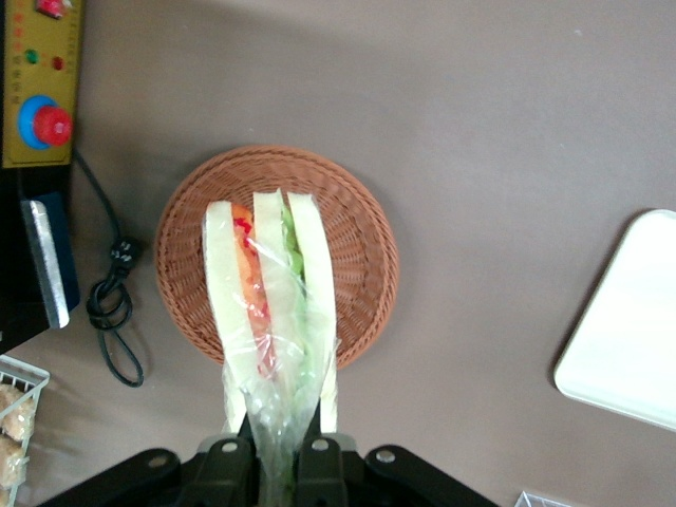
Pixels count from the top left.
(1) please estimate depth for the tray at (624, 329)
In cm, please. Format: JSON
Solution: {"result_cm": 52.6}
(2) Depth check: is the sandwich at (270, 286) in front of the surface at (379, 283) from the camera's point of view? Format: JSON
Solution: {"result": true}
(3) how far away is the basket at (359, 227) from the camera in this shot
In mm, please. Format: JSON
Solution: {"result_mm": 503}
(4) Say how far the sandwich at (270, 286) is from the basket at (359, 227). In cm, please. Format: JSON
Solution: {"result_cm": 36.3}
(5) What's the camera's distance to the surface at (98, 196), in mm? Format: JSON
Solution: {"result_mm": 539}
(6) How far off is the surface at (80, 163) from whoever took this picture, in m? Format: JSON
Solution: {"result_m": 0.527}
